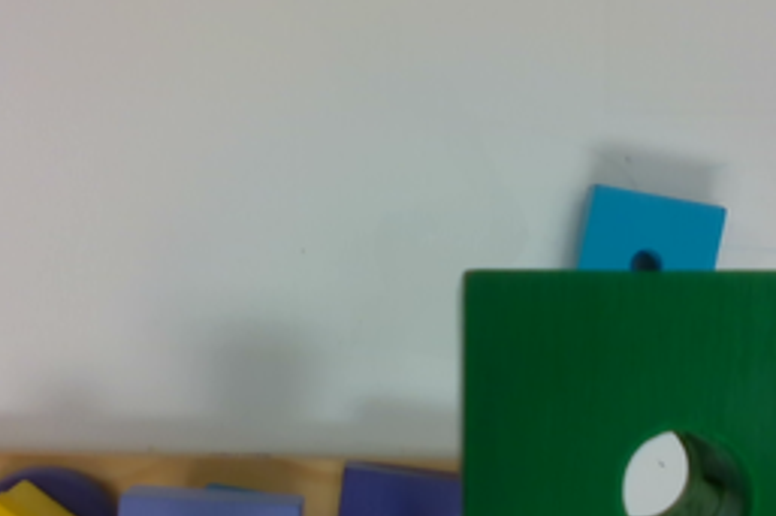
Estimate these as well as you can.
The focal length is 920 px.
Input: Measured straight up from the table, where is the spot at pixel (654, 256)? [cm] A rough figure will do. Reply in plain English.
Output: Relative to the table, the height of the spot at pixel (654, 256) is 2 centimeters.
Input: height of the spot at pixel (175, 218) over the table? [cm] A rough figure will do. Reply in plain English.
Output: Measured up from the table, the spot at pixel (175, 218) is at 0 centimeters.
